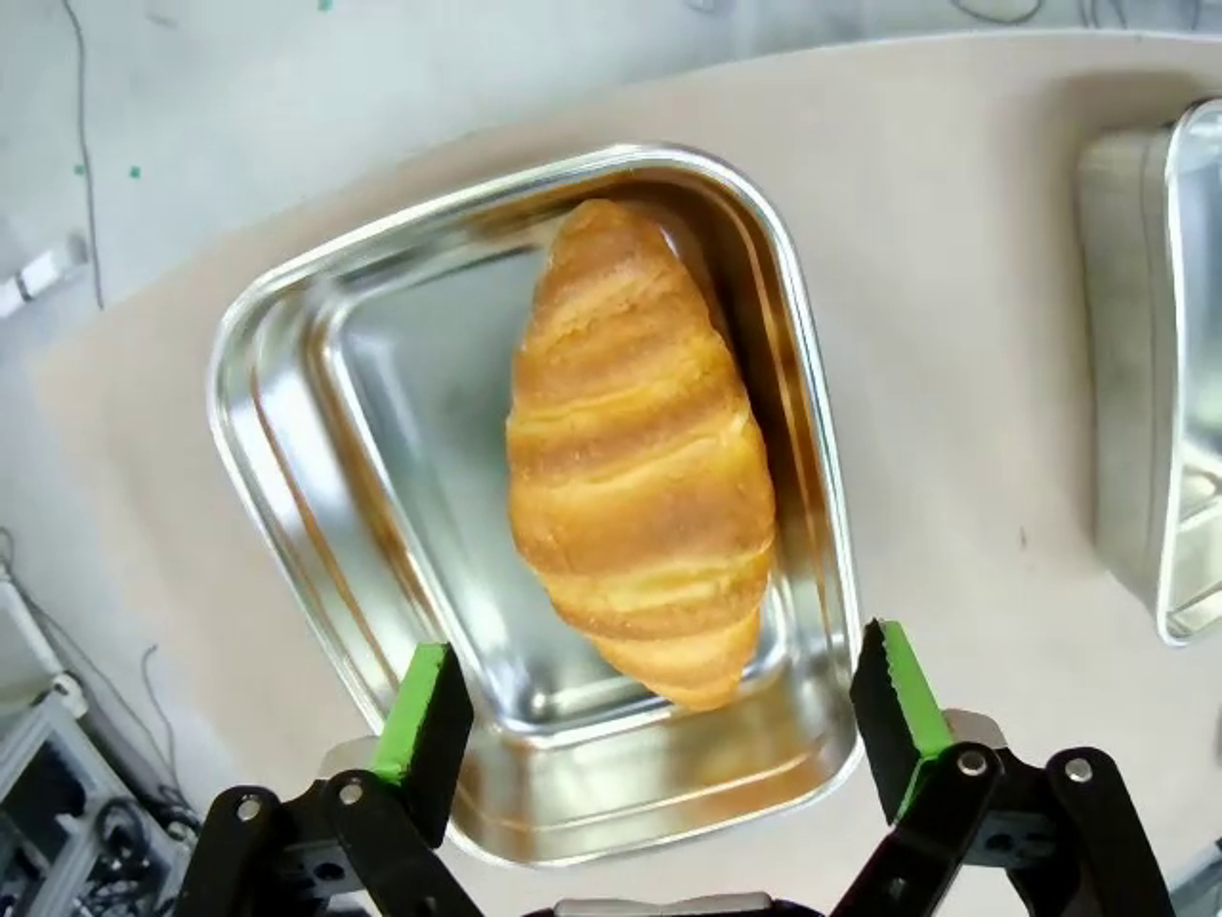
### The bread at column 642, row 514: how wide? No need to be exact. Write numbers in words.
Six centimetres.

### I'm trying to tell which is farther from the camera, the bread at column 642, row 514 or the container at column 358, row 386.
The container.

